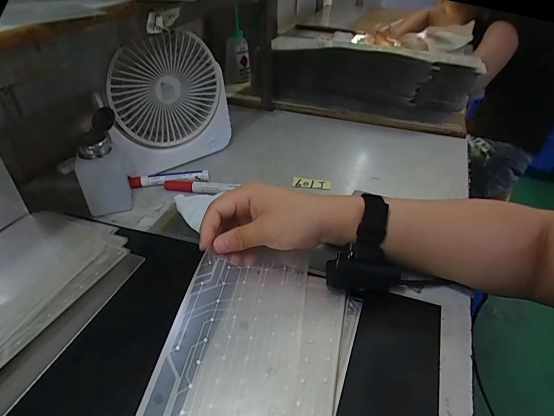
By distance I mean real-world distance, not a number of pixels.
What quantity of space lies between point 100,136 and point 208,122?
0.586 feet

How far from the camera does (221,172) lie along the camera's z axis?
1.955 feet

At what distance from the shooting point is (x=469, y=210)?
385 mm

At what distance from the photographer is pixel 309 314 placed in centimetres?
35.1

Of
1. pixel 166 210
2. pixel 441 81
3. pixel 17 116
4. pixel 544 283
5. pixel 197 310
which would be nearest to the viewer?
pixel 197 310

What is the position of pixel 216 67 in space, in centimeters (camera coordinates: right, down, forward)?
(-9.2, -21.4, 55.4)

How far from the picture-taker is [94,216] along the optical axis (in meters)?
0.495

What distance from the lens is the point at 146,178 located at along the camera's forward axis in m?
0.546

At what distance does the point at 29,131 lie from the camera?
1.902 feet

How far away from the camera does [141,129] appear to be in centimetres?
54.7

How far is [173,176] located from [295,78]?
45.8 centimetres

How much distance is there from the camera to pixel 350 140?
2.216 feet

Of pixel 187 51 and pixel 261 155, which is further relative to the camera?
pixel 261 155

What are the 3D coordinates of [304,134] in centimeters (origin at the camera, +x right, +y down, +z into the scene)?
(5.2, -13.8, 69.3)

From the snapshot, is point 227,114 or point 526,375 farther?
point 526,375

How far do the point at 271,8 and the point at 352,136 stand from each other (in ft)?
2.437

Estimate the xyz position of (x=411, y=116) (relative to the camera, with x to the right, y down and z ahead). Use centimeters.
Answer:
(28.0, -18.9, 76.0)

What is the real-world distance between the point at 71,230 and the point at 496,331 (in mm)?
1299

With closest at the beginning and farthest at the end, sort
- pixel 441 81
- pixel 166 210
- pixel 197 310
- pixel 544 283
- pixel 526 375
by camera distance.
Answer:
pixel 197 310, pixel 544 283, pixel 166 210, pixel 441 81, pixel 526 375

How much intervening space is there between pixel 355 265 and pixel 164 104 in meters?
0.359

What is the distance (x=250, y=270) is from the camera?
1.208ft

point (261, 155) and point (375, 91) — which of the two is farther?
point (375, 91)

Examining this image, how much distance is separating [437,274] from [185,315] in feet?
0.839
